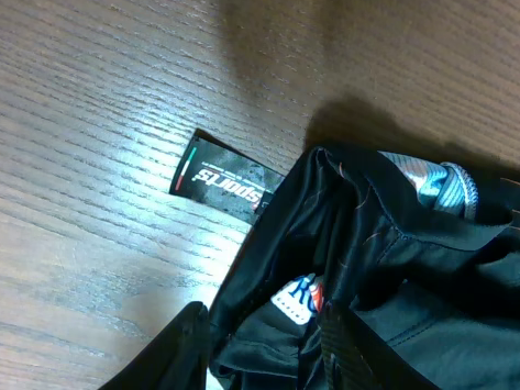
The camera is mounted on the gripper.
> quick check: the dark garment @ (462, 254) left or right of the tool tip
Right
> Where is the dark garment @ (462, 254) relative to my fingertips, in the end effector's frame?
0.090 m right / 0.025 m down / 0.063 m forward
